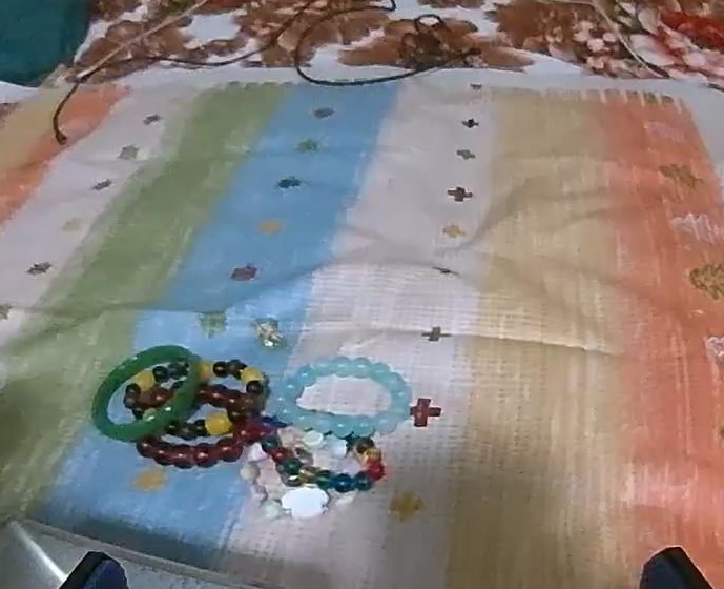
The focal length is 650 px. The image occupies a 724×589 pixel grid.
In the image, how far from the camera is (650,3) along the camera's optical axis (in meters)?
0.751

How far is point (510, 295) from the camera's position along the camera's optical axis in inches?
15.87

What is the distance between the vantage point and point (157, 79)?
765 mm

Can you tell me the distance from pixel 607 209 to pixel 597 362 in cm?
16.4

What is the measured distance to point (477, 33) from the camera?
761 mm

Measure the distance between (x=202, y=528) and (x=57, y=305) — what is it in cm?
23.7

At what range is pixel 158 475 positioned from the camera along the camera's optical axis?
1.092 feet

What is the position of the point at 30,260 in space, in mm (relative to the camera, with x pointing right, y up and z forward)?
(-283, 37, 505)

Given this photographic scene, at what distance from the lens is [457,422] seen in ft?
1.106

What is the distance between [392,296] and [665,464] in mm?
197

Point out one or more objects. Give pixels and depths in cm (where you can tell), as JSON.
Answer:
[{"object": "green bangle", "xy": [147, 389]}, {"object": "white bead bracelet", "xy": [305, 496]}, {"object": "pale blue bead bracelet", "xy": [347, 400]}, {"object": "striped cloth", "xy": [712, 331], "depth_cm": 36.7}]

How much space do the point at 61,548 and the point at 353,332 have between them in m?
0.213

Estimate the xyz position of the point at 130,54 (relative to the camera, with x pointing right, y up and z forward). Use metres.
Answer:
(-0.331, 0.353, 0.849)

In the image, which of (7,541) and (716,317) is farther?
(716,317)

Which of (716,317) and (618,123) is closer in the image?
(716,317)

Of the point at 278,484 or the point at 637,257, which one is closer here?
the point at 278,484

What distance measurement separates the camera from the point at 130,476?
1.096 ft

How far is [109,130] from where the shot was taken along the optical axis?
2.197 ft
